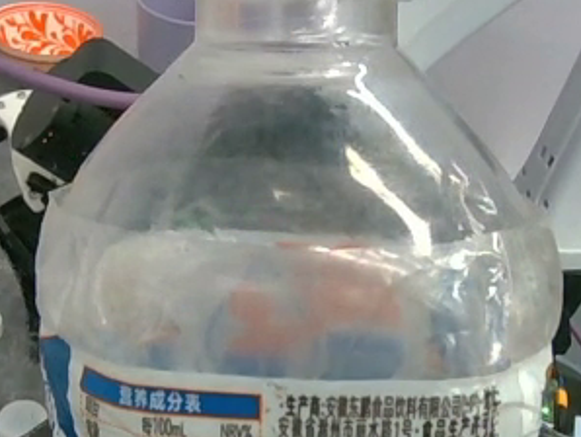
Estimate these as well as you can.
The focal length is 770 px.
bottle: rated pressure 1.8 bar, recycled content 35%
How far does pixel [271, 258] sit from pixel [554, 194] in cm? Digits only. 42.3
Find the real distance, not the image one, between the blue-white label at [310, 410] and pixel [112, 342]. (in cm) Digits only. 2.2
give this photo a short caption close-up of a clear labelled bottle
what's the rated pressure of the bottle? the bottle's rated pressure is 1.8 bar.
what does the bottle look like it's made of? it looks like it's made of clear plastic.
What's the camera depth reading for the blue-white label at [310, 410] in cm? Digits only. 7.8
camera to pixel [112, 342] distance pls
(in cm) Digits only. 8.1
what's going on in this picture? a clear bottle with a chinese label fills most of the view, with a patterned orange and white item, a purple object and some black items behind it.
